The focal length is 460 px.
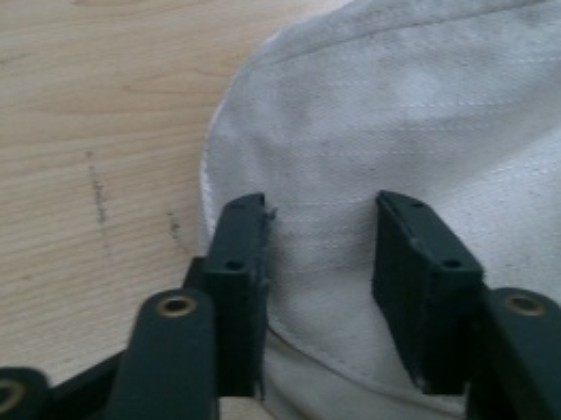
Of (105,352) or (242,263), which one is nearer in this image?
(242,263)

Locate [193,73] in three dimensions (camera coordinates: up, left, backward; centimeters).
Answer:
(5.4, 3.5, -18.3)

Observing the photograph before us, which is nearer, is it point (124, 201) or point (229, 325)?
point (229, 325)

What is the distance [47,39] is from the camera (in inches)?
7.33

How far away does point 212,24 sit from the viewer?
19.8cm

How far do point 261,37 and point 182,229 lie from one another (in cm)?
9.6

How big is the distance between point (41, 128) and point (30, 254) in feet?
0.163

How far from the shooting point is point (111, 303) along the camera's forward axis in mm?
135

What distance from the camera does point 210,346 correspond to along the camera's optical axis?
0.199 ft

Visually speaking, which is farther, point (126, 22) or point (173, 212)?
point (126, 22)

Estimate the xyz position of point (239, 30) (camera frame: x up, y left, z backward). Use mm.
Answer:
(77, 17, -197)

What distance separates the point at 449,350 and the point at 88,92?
0.510ft

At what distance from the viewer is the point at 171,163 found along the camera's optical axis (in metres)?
0.161

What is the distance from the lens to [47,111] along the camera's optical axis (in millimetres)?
168

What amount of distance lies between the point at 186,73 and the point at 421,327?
0.142 m

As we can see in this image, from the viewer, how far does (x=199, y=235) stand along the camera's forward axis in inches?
5.29

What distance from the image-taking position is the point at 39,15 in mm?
192
